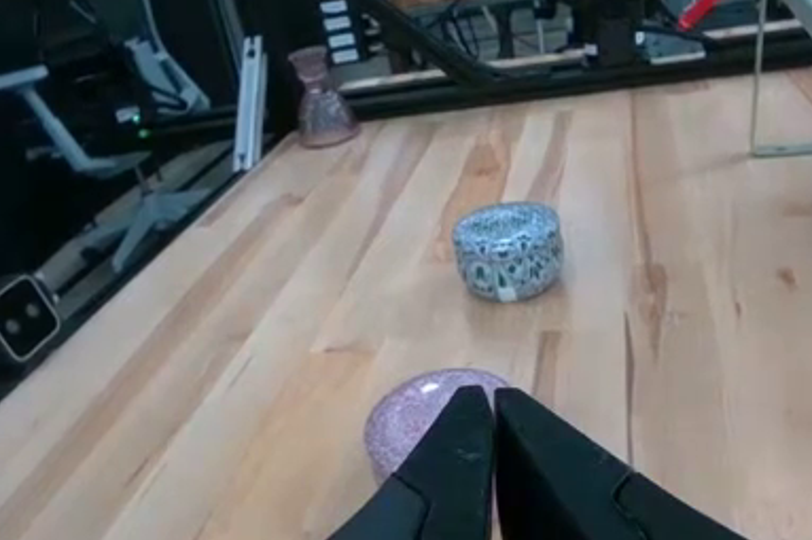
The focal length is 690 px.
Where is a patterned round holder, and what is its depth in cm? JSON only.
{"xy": [509, 240], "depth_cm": 37.3}
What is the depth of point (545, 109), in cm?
67.1
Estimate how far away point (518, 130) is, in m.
0.633
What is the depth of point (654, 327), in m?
0.350
